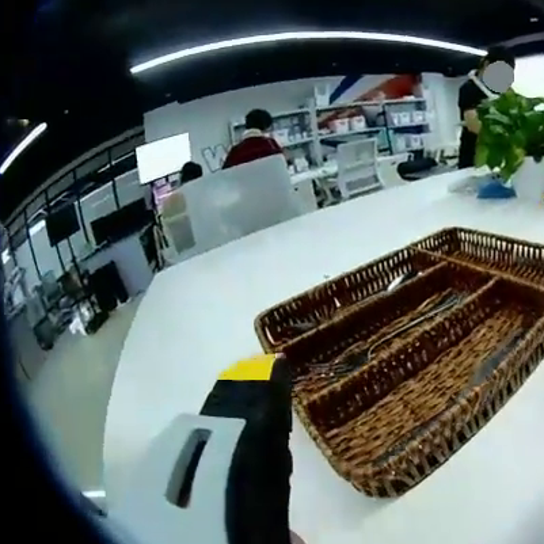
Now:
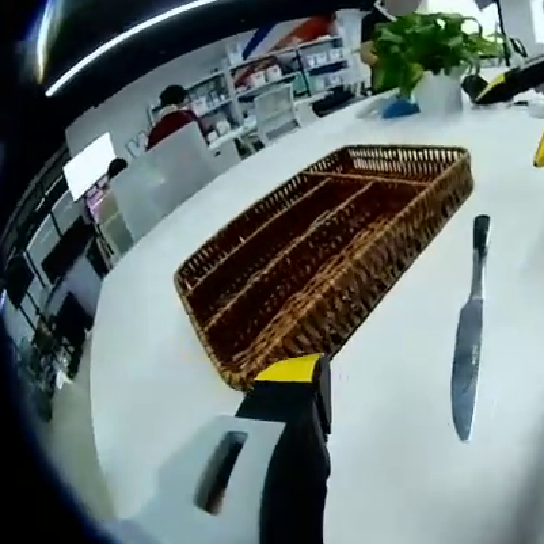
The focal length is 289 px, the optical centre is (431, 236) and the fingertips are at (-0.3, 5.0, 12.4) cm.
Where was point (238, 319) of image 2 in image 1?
[341, 396]
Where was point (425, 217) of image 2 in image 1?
out of view
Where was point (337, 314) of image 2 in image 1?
[470, 417]
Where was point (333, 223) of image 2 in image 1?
[456, 316]
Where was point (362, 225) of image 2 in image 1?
[481, 320]
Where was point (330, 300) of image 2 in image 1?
[469, 406]
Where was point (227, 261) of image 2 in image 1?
[326, 328]
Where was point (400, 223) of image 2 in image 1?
[537, 332]
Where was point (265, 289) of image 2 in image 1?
[378, 373]
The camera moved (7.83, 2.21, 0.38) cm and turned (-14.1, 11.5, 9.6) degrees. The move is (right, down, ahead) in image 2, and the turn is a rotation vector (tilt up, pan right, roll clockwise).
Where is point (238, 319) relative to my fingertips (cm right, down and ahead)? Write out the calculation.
In image 1: (341, 396)
Lens distortion: too large to triangulate
Depth ≈ 20.5 cm
Right of the camera ≈ -17.0 cm
Down from the camera ≈ 7.3 cm
From the fingertips = (right, down, depth) - fingertips = (-17.0, 7.3, 20.5) - (-0.3, 5.0, 12.4) = (-16.7, 2.3, 8.1) cm
Is that point where the fingertips would close? no
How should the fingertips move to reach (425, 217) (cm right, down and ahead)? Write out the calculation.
In image 1: out of view, so can't triangulate
Depth ≈ 28.5 cm
Right of the camera = (x - centre x) × depth / focal length = (425 - 431) × 28.5 / 289 = -0.6 cm
Down from the camera = (y - centre y) × depth / focal length = (217 - 236) × 28.5 / 289 = -1.9 cm
From the fingertips = (right, down, depth) - fingertips = (-0.6, -1.9, 28.5) - (-0.3, 5.0, 12.4) = (-0.3, -6.9, 16.1) cm
Is that point where the fingertips would close? no
